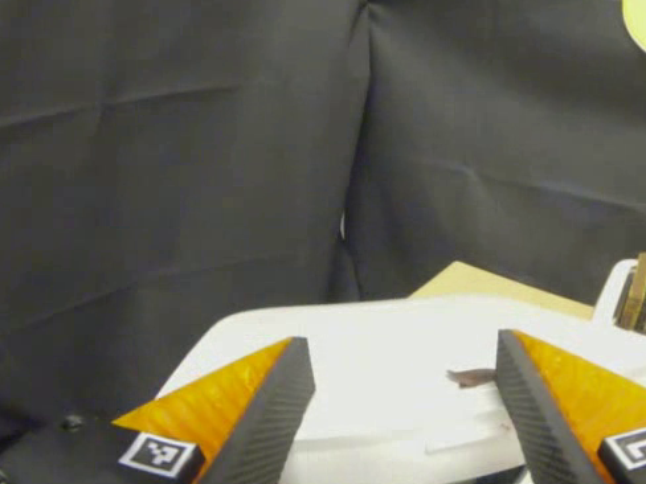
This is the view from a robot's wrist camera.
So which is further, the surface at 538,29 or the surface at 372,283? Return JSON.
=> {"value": "surface at 372,283"}
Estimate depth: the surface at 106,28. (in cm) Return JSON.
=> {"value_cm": 43.9}
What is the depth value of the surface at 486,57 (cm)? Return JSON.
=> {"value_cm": 55.9}
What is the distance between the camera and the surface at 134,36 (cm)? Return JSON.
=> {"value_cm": 46.6}
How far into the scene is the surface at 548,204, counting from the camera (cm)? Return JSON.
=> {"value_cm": 60.6}
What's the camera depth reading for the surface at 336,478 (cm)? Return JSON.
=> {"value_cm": 12.8}
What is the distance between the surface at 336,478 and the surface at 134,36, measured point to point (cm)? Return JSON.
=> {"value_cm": 58.2}
